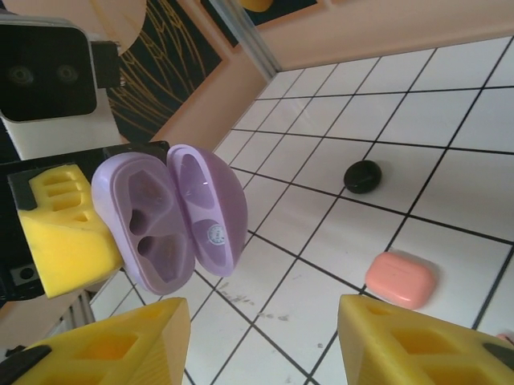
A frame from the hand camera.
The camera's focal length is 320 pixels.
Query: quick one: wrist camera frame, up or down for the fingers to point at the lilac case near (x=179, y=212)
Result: up
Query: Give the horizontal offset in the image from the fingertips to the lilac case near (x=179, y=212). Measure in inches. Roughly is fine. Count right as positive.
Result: -1
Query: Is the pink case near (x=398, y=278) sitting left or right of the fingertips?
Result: right
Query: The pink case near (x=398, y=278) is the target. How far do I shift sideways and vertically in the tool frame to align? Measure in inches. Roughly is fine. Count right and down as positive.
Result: 5, 5
